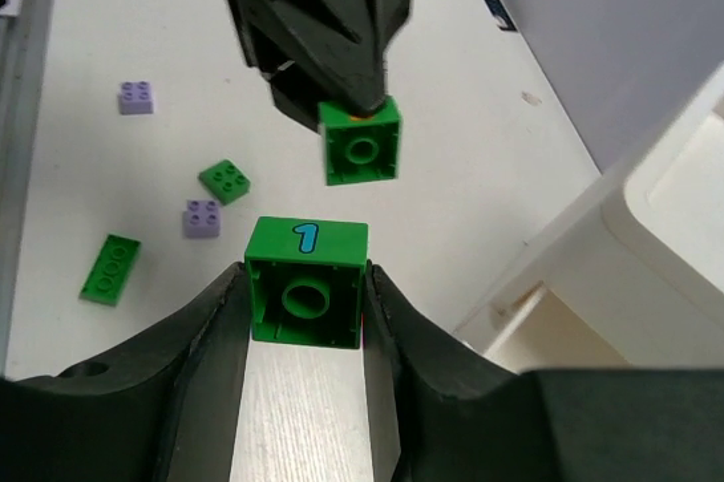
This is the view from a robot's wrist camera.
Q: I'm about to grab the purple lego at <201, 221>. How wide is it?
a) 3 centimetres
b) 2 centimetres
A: a
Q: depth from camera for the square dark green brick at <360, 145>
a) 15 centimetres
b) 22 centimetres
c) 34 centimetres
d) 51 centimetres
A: b
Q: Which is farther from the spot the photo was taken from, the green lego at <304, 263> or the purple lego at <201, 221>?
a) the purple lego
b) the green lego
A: a
